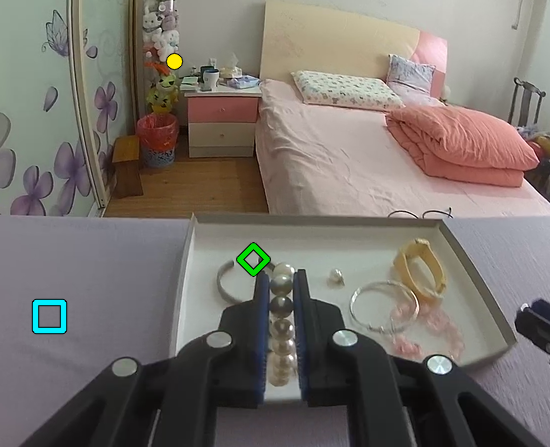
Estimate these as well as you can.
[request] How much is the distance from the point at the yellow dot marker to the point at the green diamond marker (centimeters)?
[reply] Around 182 centimeters.
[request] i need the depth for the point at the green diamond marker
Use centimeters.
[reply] Around 34 centimeters.
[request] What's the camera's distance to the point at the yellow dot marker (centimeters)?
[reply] Around 169 centimeters.
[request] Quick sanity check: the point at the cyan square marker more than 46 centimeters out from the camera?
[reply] No.
